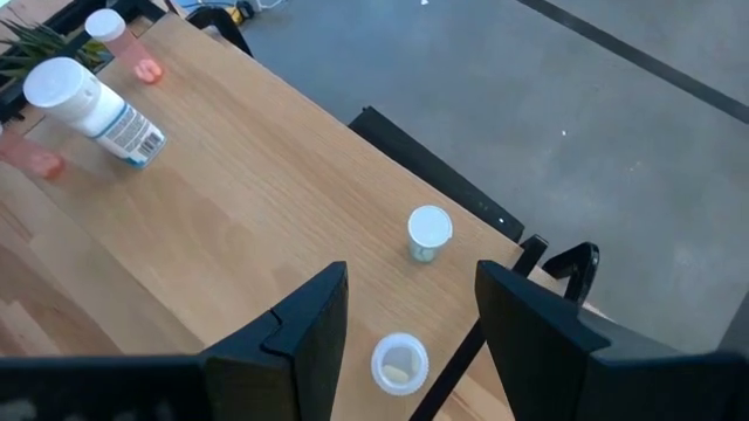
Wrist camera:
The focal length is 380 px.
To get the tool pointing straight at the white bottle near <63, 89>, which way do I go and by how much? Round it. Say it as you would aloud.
Twenty-two centimetres to the left, four centimetres up.
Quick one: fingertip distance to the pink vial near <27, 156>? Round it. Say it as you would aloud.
Thirty-five centimetres.
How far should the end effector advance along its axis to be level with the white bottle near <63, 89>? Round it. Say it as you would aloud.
Sixteen centimetres.
